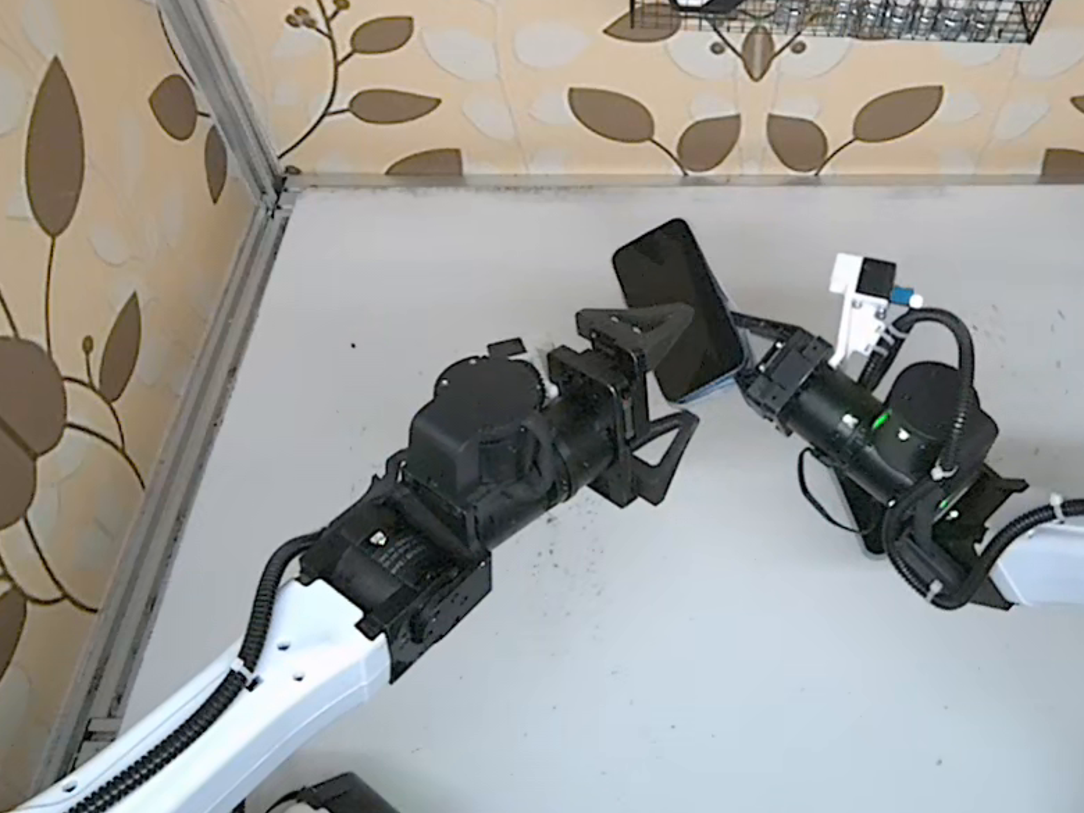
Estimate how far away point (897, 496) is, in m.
0.70
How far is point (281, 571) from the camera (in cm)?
53.4
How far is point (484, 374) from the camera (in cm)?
56.9
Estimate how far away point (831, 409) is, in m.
0.72
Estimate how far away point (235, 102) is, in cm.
115.8
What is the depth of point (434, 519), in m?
0.58
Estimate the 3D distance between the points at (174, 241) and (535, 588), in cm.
53.7
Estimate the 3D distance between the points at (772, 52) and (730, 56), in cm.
4.6
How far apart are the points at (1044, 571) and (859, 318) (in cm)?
22.5
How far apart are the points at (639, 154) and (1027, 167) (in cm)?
47.2
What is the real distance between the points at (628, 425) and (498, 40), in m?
0.61
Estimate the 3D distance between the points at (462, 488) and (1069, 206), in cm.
89.2
